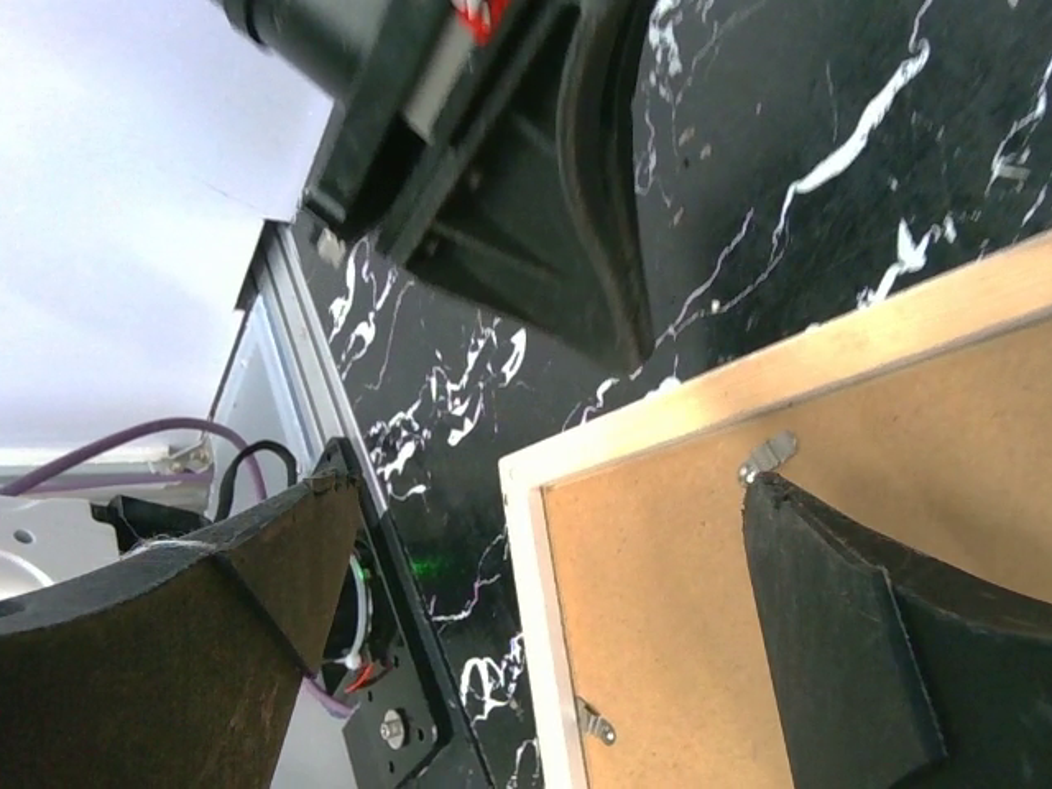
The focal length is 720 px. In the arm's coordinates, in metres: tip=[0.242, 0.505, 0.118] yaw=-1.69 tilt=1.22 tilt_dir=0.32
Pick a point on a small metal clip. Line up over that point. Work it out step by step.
Small metal clip: pixel (776, 451)
Spot straight below the gripper: (792, 488)
Error right in the picture ≈ 0.002 m
Error up in the picture ≈ 0.010 m
Picture right, in the arm's axes = (cos(yaw), sin(yaw)) = (cos(-1.69), sin(-1.69)) = (-0.119, -0.993)
Picture up, in the arm's axes = (-sin(yaw), cos(yaw)) = (0.993, -0.119)
Move = error right * picture right + error up * picture up = 0.002 * (-0.119, -0.993) + 0.010 * (0.993, -0.119) = (0.010, -0.003) m
Target = tip + move = (0.242, 0.505) + (0.010, -0.003) = (0.252, 0.502) m
Length of the move = sqrt(0.010^2 + (-0.003)^2) = 0.010 m
Lined up before moving (within 0.02 m)? 0.010 < 0.02, so yes
